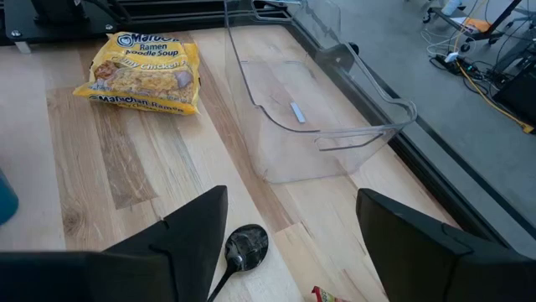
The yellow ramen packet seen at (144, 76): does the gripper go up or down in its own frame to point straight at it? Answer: Move the gripper up.
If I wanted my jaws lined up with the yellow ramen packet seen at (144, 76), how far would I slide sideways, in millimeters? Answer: I'd say 158 millimeters to the left.
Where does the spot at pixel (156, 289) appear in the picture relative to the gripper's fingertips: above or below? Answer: In the picture, the spot at pixel (156, 289) is below the gripper's fingertips.
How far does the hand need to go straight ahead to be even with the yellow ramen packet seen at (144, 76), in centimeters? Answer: Still 23.5 centimeters.
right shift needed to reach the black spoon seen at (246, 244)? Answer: no
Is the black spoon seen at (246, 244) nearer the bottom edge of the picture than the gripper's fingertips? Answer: Yes.
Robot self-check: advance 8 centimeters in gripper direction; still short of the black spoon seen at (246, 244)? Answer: yes
